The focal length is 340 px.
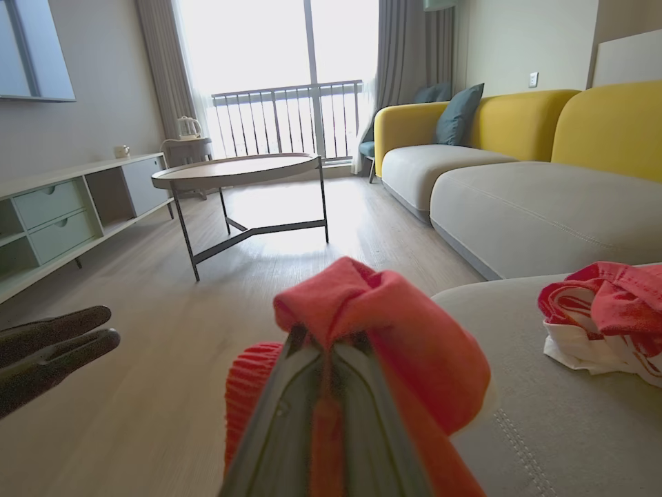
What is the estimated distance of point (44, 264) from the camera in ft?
4.572

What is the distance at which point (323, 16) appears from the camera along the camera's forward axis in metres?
3.216

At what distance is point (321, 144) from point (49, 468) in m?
3.400

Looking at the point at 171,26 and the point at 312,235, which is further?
the point at 171,26

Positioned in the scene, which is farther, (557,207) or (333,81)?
(333,81)

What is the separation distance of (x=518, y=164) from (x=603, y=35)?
883 millimetres

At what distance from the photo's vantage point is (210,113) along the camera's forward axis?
339.4 cm

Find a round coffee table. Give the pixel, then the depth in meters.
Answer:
[243,173], 1.324 meters

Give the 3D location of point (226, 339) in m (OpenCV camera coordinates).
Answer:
(-0.336, 0.293, 1.091)

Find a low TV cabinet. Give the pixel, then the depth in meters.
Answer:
[21,220], 1.293 meters

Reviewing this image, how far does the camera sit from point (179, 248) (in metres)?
1.943

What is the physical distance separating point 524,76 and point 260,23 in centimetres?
242.2

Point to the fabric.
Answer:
[380,310]

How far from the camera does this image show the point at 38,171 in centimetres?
176.2

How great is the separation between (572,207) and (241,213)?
208.7cm

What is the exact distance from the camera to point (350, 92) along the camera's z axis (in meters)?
3.481

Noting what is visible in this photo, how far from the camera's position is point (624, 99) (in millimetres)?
1154

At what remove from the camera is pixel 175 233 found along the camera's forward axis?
2246 mm

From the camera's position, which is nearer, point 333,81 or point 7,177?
point 7,177

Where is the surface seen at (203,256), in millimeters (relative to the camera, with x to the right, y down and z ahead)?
(-575, 36, 1529)
